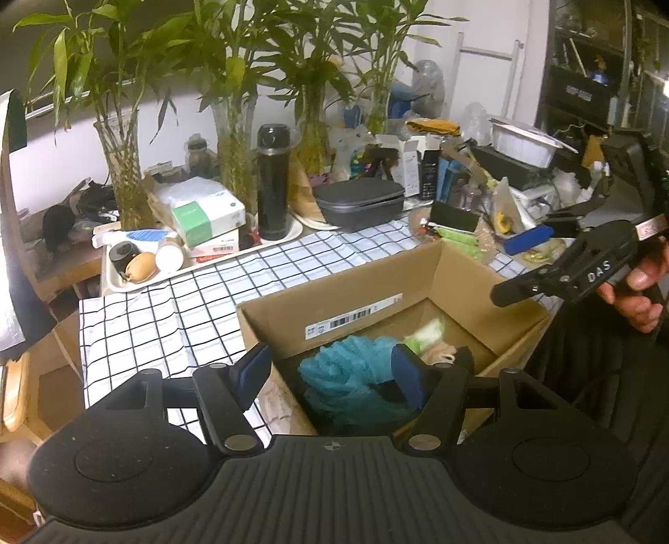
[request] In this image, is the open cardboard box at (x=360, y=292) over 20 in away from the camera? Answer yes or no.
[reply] No.
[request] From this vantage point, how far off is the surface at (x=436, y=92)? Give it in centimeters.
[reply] 128.4 cm.
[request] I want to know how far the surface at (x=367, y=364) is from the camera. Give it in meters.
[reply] 0.261 m.
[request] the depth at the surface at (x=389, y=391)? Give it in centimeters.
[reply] 24.8 cm.
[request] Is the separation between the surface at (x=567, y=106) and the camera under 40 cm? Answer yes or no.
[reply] No.
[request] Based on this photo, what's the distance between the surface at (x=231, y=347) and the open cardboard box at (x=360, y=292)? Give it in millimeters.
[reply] 215 mm.
